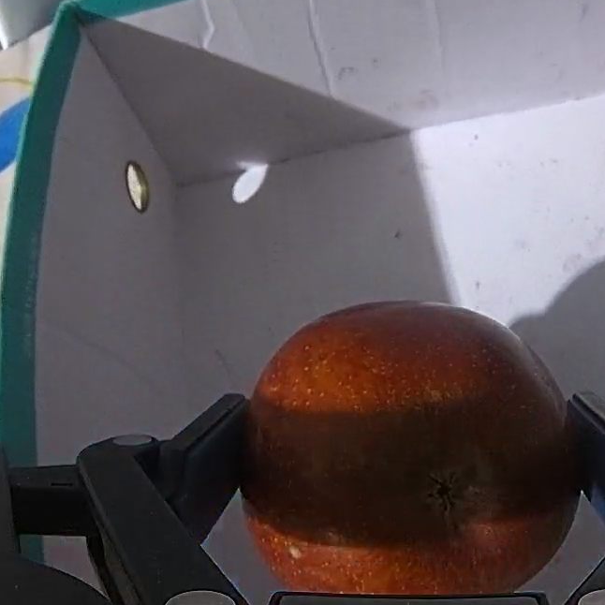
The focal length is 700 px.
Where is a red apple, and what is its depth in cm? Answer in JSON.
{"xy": [409, 451], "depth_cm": 10.9}
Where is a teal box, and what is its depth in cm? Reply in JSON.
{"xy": [25, 273], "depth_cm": 15.7}
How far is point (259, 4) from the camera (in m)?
0.220
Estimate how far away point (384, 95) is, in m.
0.271
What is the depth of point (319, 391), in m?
0.118
